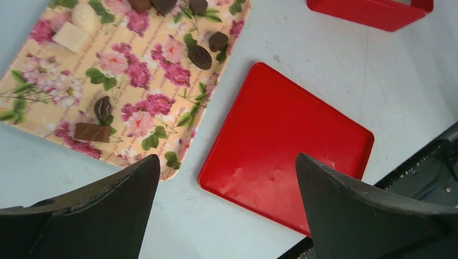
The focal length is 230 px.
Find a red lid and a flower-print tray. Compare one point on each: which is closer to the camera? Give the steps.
Red lid: at (282, 123), depth: about 35.4 cm
Flower-print tray: at (130, 66), depth: about 29.6 cm
Compare the depths: 29.6 < 35.4
Closer to the camera: flower-print tray
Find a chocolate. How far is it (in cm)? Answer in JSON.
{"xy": [89, 131], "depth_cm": 26.7}
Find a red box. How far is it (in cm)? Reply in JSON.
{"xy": [386, 14], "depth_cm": 38.3}
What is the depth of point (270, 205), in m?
0.340
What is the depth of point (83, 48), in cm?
28.1
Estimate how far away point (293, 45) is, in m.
0.372
